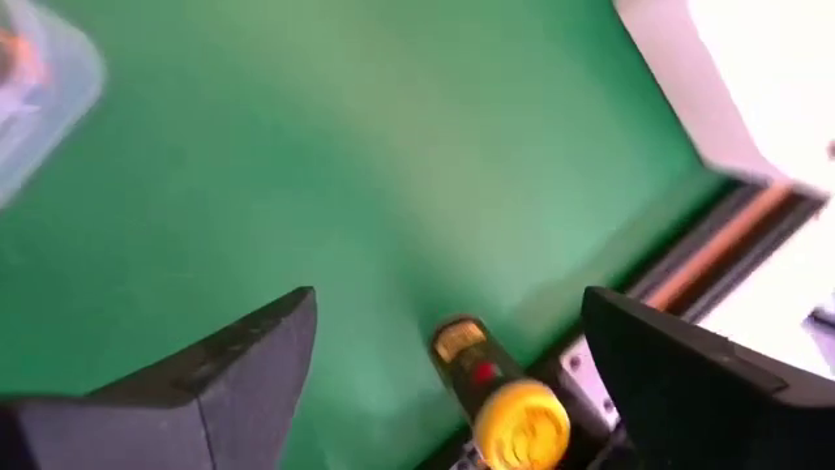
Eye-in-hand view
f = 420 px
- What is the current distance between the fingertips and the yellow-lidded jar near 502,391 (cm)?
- 14.4 centimeters
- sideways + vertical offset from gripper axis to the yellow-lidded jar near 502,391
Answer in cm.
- right 3.6 centimeters, then down 10.6 centimeters
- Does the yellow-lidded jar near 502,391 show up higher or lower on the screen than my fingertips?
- lower
